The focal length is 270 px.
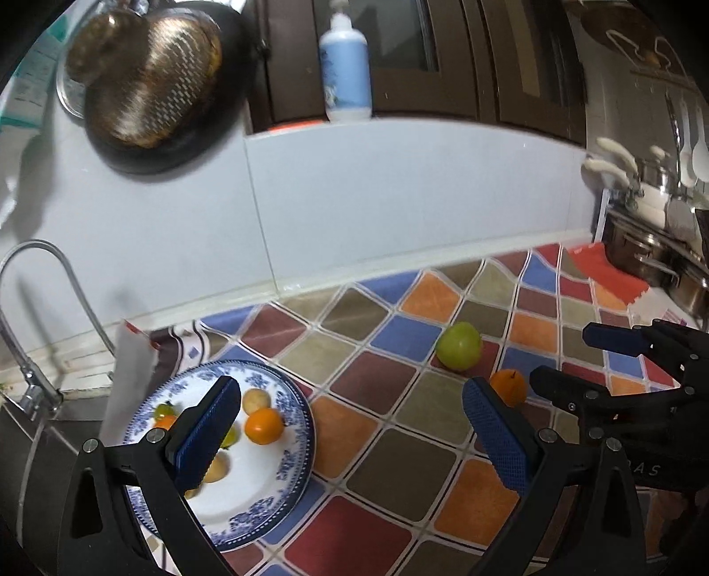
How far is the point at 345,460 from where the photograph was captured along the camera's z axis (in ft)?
0.65

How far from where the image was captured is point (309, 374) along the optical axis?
0.29 meters

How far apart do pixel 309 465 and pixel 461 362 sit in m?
0.17

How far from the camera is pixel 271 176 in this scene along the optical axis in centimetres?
28.2

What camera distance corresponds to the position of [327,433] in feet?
0.73

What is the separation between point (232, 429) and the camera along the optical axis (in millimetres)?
221

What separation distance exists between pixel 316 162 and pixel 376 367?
0.24m

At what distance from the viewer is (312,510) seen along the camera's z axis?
161 mm

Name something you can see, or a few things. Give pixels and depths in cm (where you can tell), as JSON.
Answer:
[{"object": "green apple", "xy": [458, 345], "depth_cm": 24.8}, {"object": "small orange", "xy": [509, 387], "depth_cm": 20.3}, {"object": "soap bottle", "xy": [345, 66], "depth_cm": 23.4}, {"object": "white paper sheet", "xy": [130, 376], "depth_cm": 24.5}, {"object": "pan", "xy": [150, 88]}, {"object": "blue-and-white plate", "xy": [283, 496], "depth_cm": 16.2}]

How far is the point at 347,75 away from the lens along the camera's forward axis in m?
0.24

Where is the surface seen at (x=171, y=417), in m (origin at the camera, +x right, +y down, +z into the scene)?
(-0.173, 0.112, 0.204)

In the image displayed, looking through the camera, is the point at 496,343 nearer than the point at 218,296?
Yes

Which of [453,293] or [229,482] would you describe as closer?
[229,482]

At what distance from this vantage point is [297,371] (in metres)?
0.29

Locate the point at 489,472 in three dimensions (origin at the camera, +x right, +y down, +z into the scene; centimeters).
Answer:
(11.2, 13.9, 16.8)

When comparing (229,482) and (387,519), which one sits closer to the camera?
(387,519)

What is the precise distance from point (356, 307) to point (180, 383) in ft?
0.81

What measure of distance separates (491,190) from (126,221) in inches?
20.56
